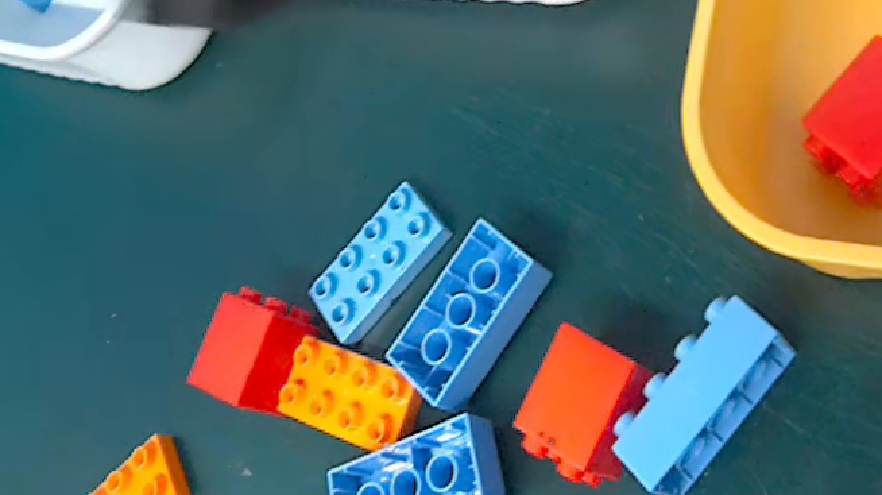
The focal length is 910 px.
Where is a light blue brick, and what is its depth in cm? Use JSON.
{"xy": [463, 325], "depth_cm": 36.0}
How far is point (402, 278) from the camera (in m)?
0.40
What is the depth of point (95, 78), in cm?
49.9
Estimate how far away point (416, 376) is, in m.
0.37
